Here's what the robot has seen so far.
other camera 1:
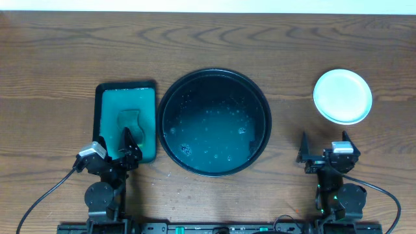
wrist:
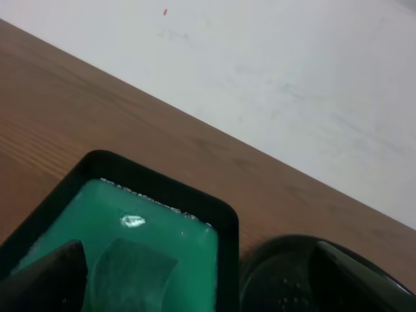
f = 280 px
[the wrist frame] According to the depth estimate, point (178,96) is 60.2 centimeters from the camera.
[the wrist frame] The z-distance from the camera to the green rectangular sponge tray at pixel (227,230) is 33.5 centimeters.
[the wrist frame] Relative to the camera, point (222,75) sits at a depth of 56.9 centimeters.
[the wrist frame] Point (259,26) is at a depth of 51.9 centimeters.
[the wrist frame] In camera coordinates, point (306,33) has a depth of 51.2 centimeters.
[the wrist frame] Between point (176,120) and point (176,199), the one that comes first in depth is point (176,199).
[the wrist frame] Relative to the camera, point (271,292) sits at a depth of 31.1 centimeters.
